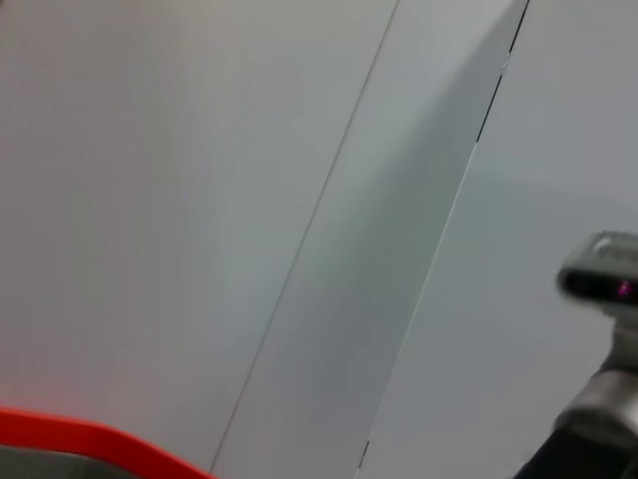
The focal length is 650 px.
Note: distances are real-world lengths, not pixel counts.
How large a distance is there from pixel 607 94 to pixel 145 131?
0.71 meters

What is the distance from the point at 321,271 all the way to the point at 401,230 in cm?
19.7

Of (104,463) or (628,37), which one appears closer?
(104,463)

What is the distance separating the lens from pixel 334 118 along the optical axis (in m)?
0.71

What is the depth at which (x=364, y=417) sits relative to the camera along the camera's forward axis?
0.95 meters

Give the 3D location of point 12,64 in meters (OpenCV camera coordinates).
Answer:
(-0.186, -0.107, 0.403)

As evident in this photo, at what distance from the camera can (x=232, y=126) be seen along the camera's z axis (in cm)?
57.9

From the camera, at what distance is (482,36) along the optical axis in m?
0.98

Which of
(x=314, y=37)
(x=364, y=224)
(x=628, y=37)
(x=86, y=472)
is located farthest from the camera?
(x=628, y=37)

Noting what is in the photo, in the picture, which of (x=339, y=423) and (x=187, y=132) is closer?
(x=187, y=132)

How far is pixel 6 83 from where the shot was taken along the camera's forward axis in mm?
403

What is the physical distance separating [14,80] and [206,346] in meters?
0.30

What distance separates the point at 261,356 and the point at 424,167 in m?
0.38

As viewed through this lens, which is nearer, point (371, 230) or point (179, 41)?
point (179, 41)

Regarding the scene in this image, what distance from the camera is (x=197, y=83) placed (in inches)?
20.94

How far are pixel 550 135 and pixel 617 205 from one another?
137mm

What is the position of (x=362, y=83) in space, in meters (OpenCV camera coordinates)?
(0.048, -0.175, 0.736)

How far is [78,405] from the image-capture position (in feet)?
1.66

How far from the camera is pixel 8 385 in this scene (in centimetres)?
45.0

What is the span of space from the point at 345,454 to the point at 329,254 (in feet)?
1.09

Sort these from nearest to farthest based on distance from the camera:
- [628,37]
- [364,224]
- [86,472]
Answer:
[86,472]
[364,224]
[628,37]

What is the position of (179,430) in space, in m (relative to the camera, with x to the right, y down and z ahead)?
(-0.131, 0.178, 0.615)

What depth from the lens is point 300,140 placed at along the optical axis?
66.7cm
